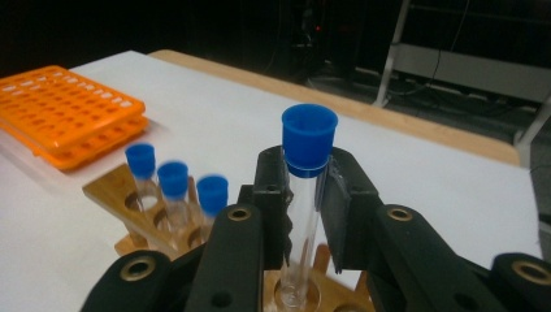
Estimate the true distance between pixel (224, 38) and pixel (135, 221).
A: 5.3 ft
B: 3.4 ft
A

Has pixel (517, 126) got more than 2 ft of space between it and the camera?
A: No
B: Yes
B

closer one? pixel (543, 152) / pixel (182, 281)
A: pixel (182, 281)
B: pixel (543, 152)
A

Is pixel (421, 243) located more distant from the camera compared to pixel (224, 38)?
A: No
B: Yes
A

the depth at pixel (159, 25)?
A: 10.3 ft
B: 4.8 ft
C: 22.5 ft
B

